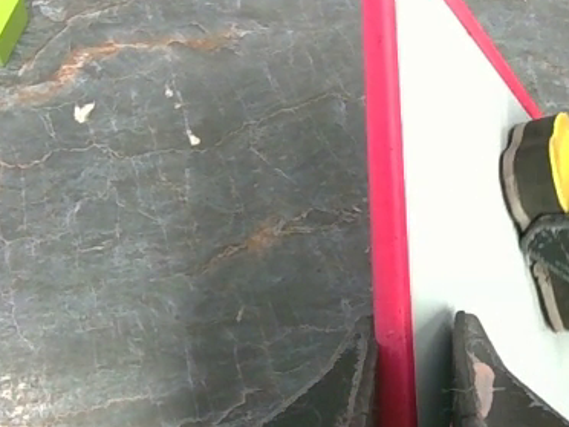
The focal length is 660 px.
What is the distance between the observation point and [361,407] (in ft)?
0.303

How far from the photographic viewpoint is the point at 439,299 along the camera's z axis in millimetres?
134

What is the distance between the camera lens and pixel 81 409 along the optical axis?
0.962 feet

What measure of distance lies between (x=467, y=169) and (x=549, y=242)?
0.158 feet

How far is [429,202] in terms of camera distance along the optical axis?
13.7 centimetres

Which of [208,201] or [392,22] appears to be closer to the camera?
[392,22]

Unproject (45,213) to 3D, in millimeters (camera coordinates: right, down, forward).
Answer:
(-98, 1, 307)

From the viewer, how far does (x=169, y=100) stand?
330mm

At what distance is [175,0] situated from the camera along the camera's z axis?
34.1 centimetres

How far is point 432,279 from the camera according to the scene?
132 millimetres

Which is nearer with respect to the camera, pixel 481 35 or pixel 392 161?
pixel 392 161

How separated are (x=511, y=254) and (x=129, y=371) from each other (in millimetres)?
182

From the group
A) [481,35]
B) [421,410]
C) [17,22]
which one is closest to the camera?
[421,410]

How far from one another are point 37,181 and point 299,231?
0.114 m

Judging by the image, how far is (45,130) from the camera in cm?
31.4

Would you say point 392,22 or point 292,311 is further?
point 292,311

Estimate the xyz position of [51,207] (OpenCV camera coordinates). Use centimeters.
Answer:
(-9.6, -0.2, 30.8)

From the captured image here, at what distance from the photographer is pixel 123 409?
0.972 feet

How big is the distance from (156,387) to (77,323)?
0.043 metres

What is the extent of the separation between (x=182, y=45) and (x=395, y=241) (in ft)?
0.784

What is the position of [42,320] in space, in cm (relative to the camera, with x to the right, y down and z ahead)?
(-9.7, 4.5, 29.8)

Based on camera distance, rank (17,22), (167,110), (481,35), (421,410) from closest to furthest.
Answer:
(421,410) → (481,35) → (17,22) → (167,110)

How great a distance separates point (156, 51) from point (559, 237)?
8.57 inches
